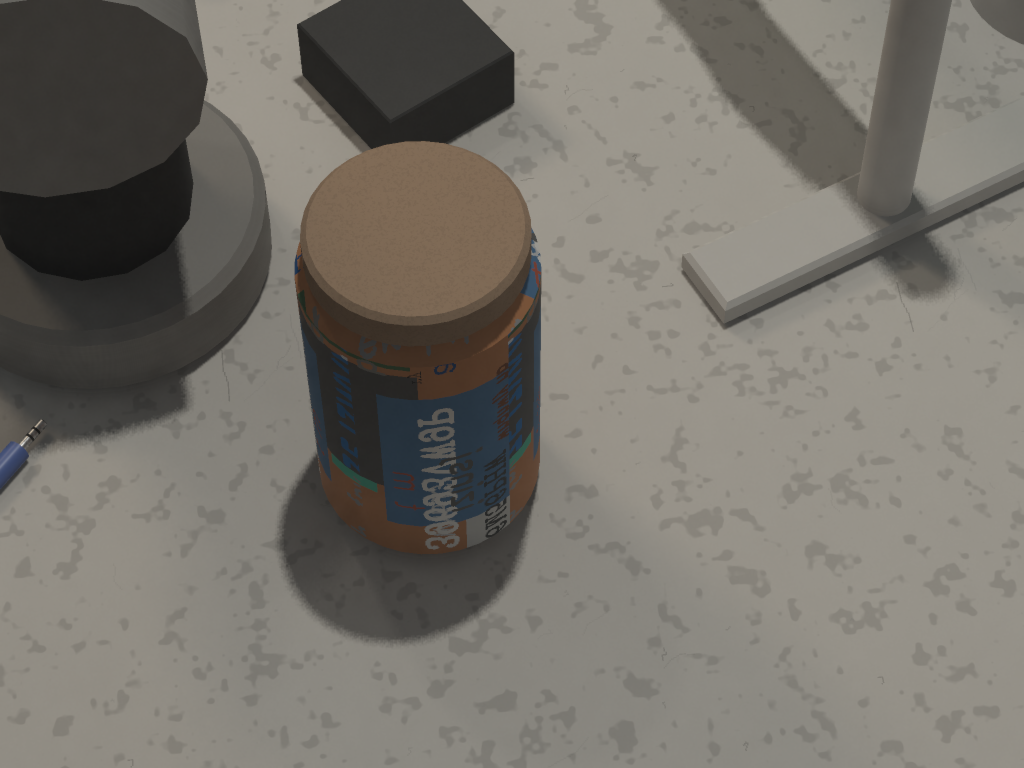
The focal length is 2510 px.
Operator: Estimate the camera's range to the jar near 422,344. [cm] A rough figure will do.
Robot: approx. 77 centimetres
Operator: Which of the spot at pixel 350,168 and the spot at pixel 565,53 is the camera farther from?
Robot: the spot at pixel 565,53
Operator: I'd like the distance from the camera to the box near 406,68. [cm] A rough figure will do.
Robot: approx. 96 centimetres
Operator: From where this photo was taken, how far away is the plug near 17,453? [cm] A rough figure will do.
Robot: approx. 89 centimetres
Operator: What's nearer the camera in this picture, the spot at pixel 157,262 or the spot at pixel 377,206?
Robot: the spot at pixel 377,206
